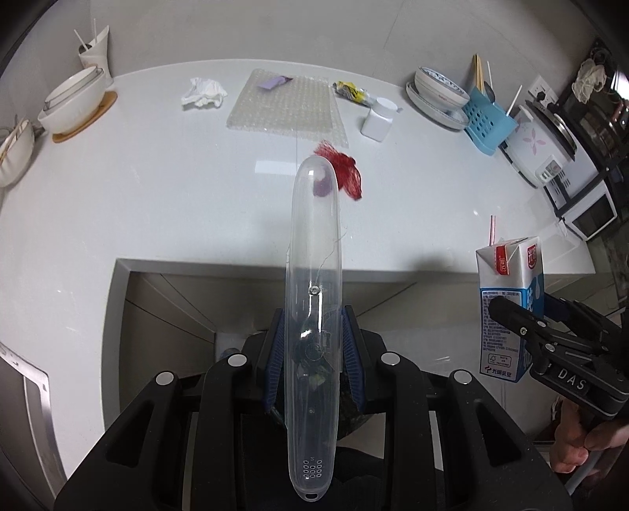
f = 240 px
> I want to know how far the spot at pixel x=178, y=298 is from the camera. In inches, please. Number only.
16.5
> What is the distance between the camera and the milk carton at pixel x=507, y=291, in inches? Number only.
5.0
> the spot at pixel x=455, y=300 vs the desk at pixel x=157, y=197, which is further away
spot at pixel x=455, y=300
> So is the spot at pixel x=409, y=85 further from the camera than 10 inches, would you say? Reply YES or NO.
YES
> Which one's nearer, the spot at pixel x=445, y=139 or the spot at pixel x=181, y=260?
spot at pixel x=181, y=260
